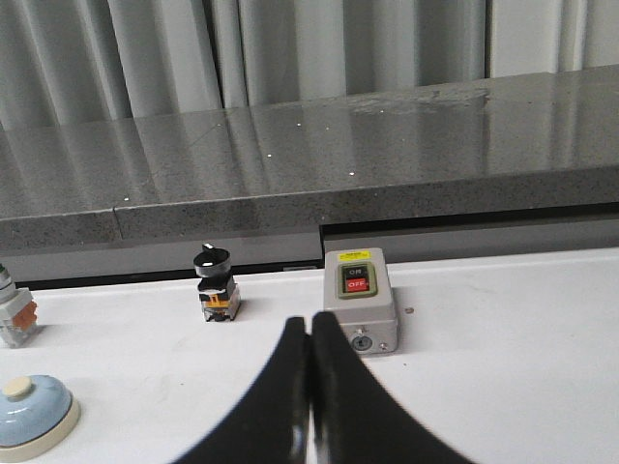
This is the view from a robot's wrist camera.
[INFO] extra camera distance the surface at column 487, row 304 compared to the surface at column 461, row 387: 9.1cm
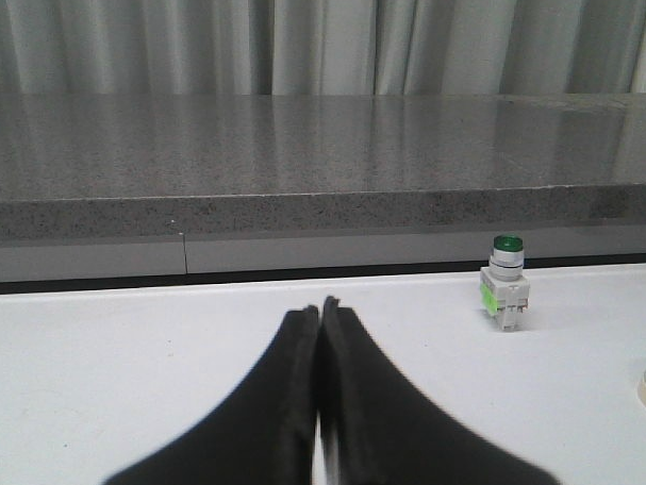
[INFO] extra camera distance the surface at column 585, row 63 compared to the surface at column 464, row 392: 81.0cm
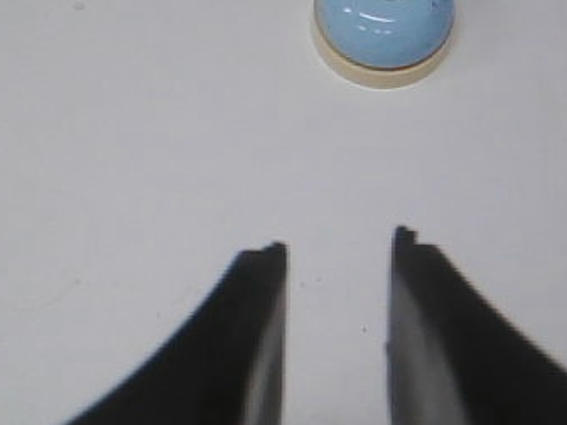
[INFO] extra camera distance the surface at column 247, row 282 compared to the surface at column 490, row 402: 3.0cm
